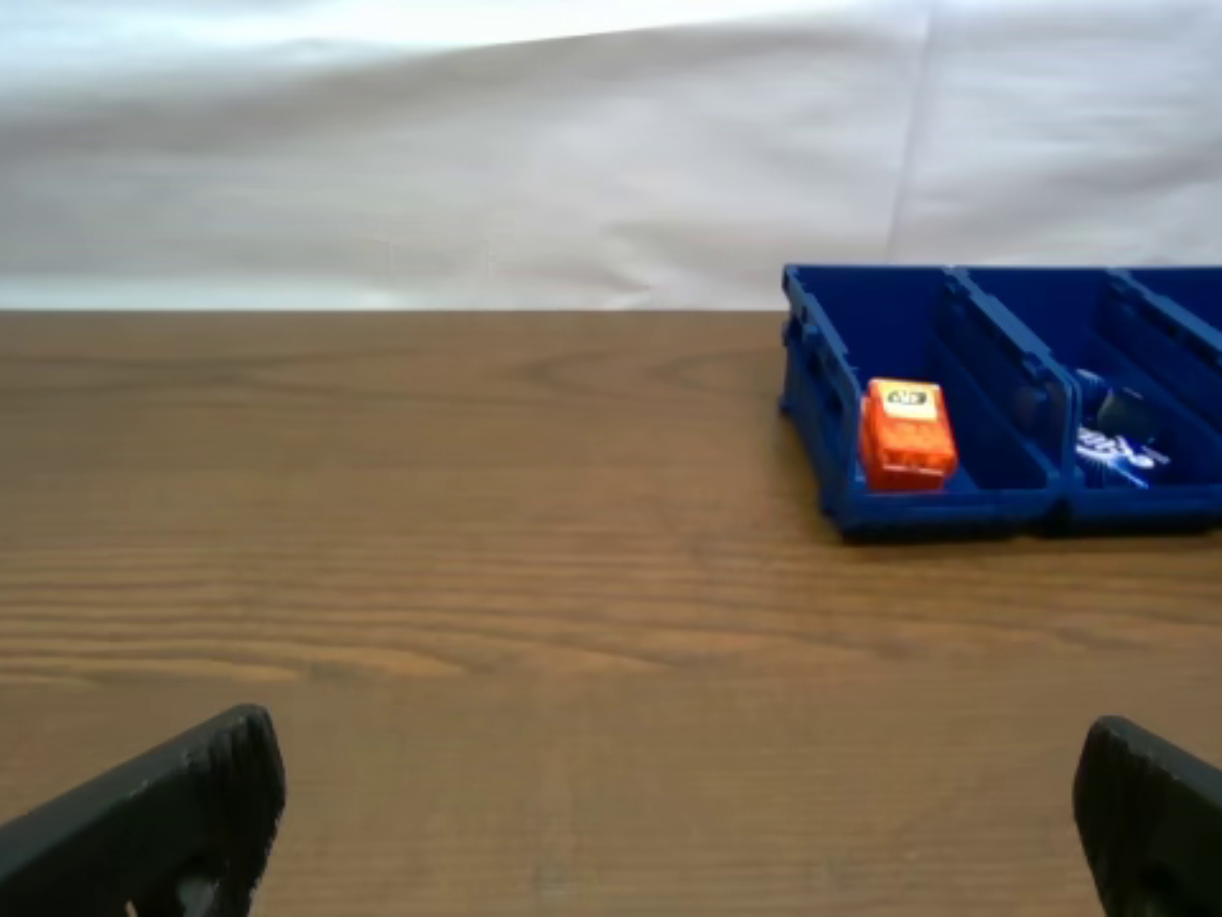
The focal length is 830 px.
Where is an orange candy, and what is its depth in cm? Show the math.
Position in the image: (910, 449)
Edges: (861, 434), (950, 434)
Size in pixels = 950 − 861 = 89 px
Actual size ≈ 4.1 cm
Distance from the camera = focal length × actual size / size in pixels = 830 × 4.1 / 89 = 38.2 cm
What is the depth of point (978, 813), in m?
0.27
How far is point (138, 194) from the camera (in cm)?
54.1
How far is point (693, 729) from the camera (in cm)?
29.8
